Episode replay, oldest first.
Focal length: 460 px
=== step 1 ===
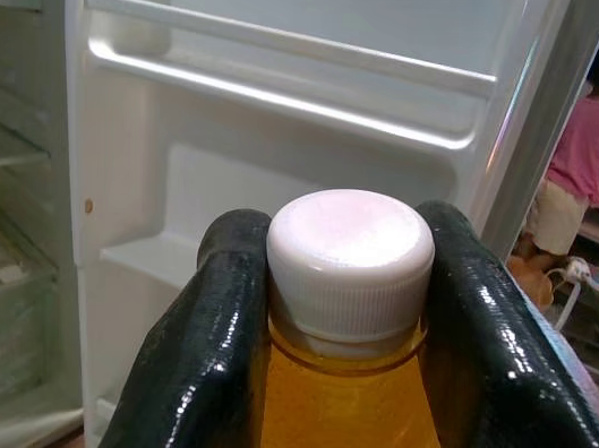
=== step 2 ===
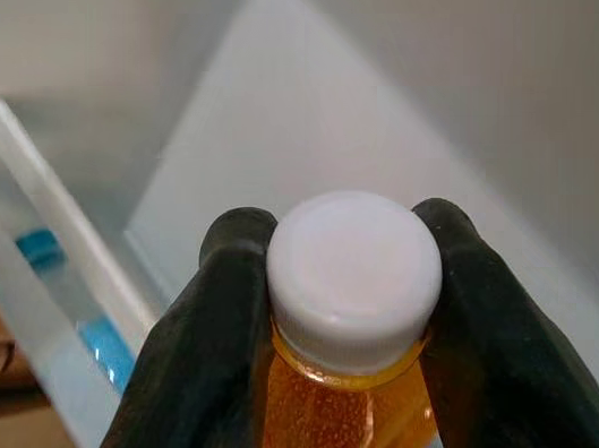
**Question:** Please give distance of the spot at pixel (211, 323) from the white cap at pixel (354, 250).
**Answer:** The actual distance between the spot at pixel (211, 323) and the white cap at pixel (354, 250) is close to 2.5 centimetres.

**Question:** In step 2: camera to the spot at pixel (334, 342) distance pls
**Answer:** The spot at pixel (334, 342) has a depth from the camera of 6.8 centimetres.

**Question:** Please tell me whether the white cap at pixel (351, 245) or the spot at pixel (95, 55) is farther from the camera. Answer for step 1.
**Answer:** As for the white cap at pixel (351, 245) and the spot at pixel (95, 55), the farther away is the spot at pixel (95, 55).

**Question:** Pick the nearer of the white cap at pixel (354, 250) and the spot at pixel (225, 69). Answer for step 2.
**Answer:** Between the white cap at pixel (354, 250) and the spot at pixel (225, 69), the one closer to the camera is the white cap at pixel (354, 250).

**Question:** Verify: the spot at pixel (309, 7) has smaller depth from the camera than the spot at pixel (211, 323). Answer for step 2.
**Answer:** Nope.

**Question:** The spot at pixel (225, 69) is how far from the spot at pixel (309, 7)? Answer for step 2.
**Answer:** As the crow flies, the spot at pixel (309, 7) to the spot at pixel (225, 69) is 5.2 centimetres.

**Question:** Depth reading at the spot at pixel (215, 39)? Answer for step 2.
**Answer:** The z-distance from the camera to the spot at pixel (215, 39) is 21.4 centimetres.

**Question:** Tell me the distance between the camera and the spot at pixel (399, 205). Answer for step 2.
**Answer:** The range from the camera to the spot at pixel (399, 205) is 7.9 centimetres.

